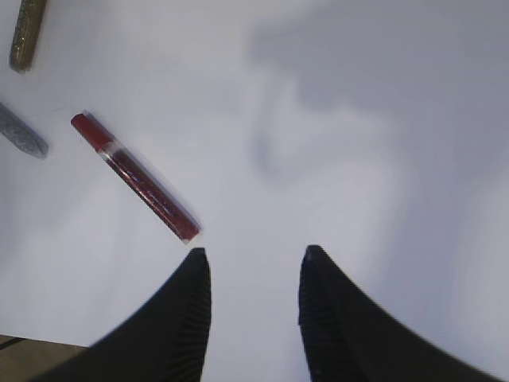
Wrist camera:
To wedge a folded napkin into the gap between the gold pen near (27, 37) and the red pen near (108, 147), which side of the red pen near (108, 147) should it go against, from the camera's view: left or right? Left.
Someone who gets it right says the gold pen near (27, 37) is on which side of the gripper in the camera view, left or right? Left.
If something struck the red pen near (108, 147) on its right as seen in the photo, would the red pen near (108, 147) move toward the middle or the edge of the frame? The edge.
